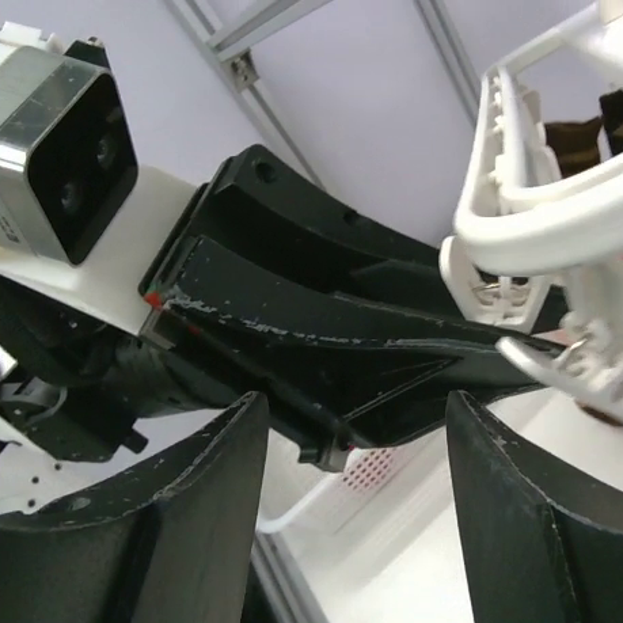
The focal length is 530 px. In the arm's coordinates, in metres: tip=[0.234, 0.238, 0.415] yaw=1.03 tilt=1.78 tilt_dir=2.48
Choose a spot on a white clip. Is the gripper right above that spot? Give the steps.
White clip: pixel (601, 369)
Spot straight below the gripper: below the picture
Error right in the picture ≈ 0.063 m
Error up in the picture ≈ -0.004 m
Picture right, in the arm's axes = (cos(yaw), sin(yaw)) = (cos(1.03), sin(1.03)) = (0.515, 0.857)
Picture up, in the arm's axes = (-sin(yaw), cos(yaw)) = (-0.857, 0.515)
Move = error right × picture right + error up × picture up = 0.063 × (0.515, 0.857) + (-0.004) × (-0.857, 0.515) = (0.036, 0.052) m
Goal = tip + move = (0.234, 0.238) + (0.036, 0.052) = (0.270, 0.290) m
Length of the move = √(0.036² + 0.052²) = 0.063 m
Lined up (within 0.02 m)? 0.063 ≥ 0.02, so no
